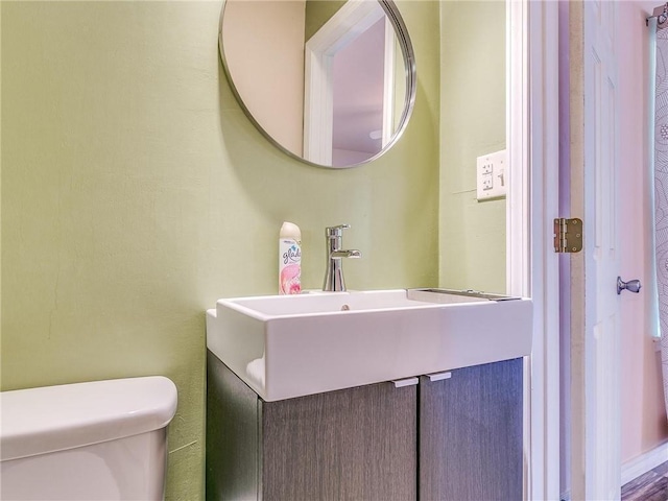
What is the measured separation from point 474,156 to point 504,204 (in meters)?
0.19

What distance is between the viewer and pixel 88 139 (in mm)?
770

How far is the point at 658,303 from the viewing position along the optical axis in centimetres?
171

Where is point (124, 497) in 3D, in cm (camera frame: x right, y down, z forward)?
(-34, 40, 60)

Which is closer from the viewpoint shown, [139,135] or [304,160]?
[139,135]

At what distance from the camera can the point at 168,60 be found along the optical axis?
2.79 feet

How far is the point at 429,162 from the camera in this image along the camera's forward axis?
1.22 meters

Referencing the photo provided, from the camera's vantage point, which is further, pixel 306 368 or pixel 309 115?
pixel 309 115

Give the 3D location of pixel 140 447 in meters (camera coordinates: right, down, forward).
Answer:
(-0.32, 0.32, 0.61)

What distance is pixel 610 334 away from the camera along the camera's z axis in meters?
1.17

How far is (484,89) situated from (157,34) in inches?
33.9

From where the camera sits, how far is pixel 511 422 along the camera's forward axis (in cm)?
83

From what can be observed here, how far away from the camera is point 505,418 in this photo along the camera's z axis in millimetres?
816

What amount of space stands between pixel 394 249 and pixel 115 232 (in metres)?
0.73

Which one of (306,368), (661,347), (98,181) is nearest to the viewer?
(306,368)

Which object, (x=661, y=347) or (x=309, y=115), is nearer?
(x=309, y=115)

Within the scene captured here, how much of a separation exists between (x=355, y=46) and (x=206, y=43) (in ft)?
1.40

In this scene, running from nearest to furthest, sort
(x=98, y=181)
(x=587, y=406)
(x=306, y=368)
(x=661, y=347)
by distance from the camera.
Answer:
(x=306, y=368), (x=98, y=181), (x=587, y=406), (x=661, y=347)

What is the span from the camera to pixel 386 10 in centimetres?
112

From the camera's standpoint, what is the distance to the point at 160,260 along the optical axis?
83 cm

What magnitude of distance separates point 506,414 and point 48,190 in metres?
1.05

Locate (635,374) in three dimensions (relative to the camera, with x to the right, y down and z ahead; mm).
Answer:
(1313, 539, 1633)

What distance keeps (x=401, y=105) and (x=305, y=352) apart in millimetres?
874
